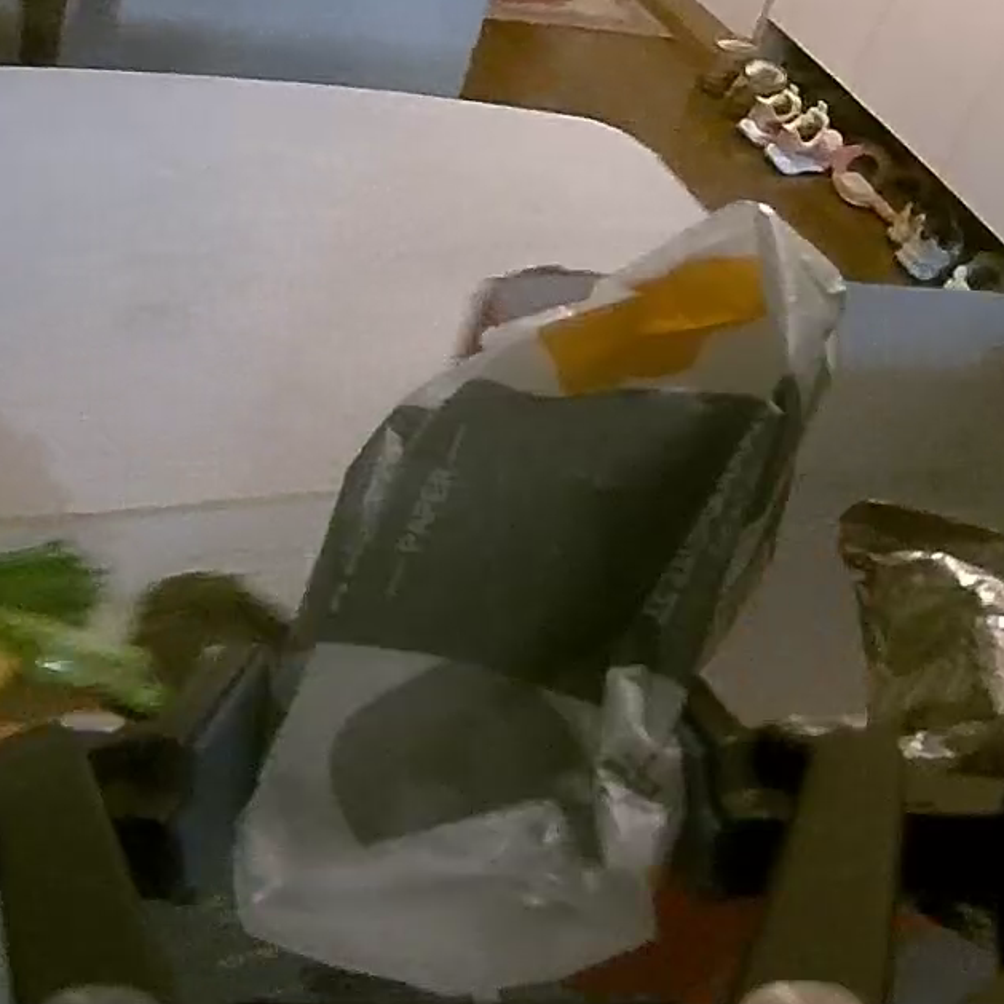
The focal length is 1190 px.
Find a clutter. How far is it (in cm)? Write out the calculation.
Pixel: (548, 535)
Edges: (334, 518), (714, 640)
Apparent size = sqrt((714 - 334)^2 + (640 - 518)^2) = 399 px
True size: about 4.5 cm
Depth = focal length * true size / apparent size = 1190 * 4.5 / 399 = 13.4 cm
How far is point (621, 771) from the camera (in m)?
0.122
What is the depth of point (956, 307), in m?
0.444
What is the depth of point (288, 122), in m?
0.584
